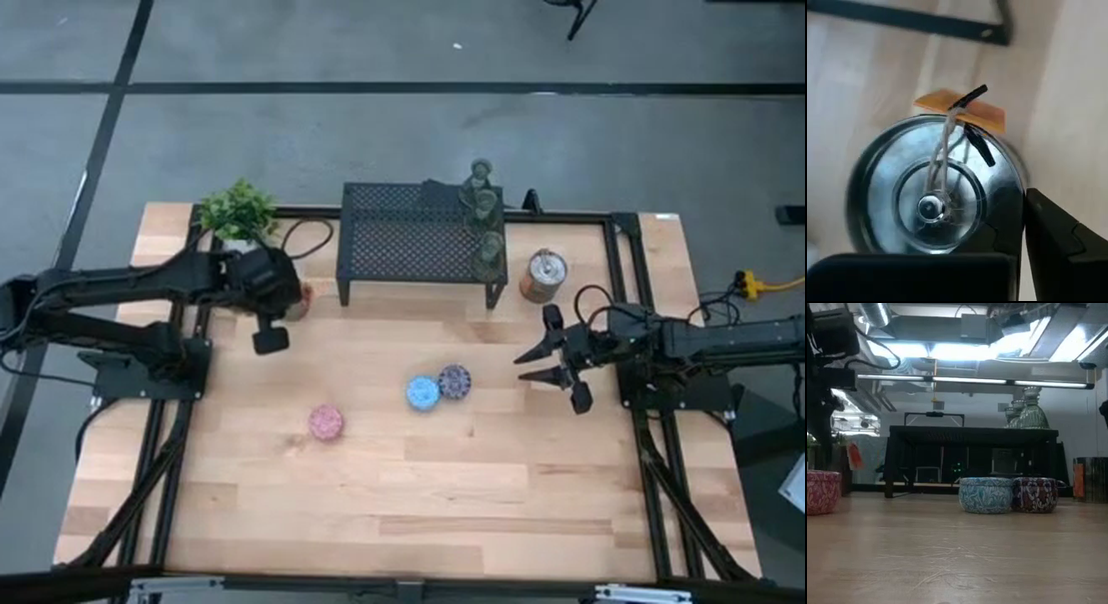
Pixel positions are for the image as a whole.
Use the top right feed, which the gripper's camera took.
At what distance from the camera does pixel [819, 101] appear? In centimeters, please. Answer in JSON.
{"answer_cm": 25.0}

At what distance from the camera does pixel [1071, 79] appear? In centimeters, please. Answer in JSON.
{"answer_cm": 18.1}

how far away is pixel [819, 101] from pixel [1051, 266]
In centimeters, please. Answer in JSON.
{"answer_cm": 24.4}

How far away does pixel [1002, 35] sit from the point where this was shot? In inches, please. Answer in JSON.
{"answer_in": 7.8}

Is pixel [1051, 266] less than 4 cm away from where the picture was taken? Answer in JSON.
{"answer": false}

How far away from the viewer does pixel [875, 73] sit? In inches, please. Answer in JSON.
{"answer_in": 9.2}

